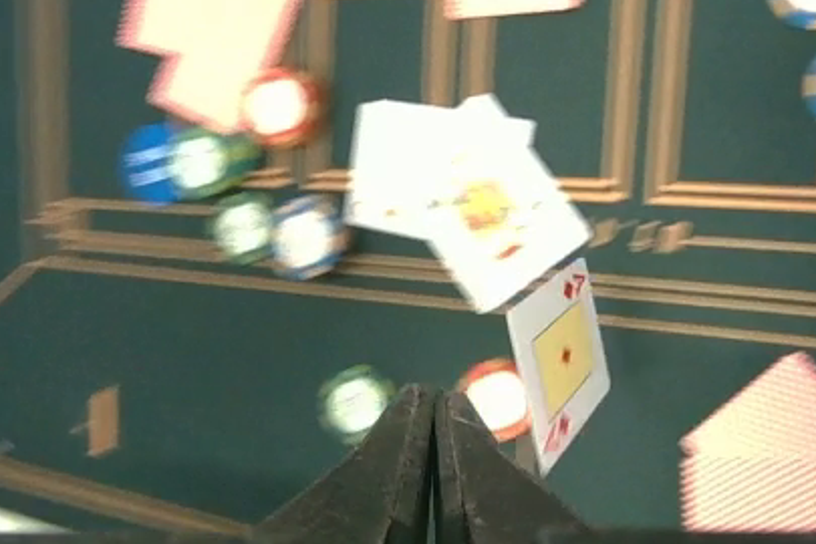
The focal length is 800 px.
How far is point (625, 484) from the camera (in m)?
0.37
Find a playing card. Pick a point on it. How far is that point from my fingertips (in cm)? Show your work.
Where the fingertips would meet: at (431, 403), depth ≈ 14.9 cm
Playing card: at (502, 220), depth ≈ 38.4 cm
Ahead = object depth − fingertip depth = 38.4 − 14.9 = 23.5 cm
Right of the fingertips ≈ 3.0 cm
Down from the fingertips ≈ -5.9 cm
Distance = √(ahead² + right² + down²) = √(23.5² + 3.0² + (-5.9)²) = 24.4 cm
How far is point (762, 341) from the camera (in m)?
0.34
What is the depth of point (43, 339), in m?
0.52
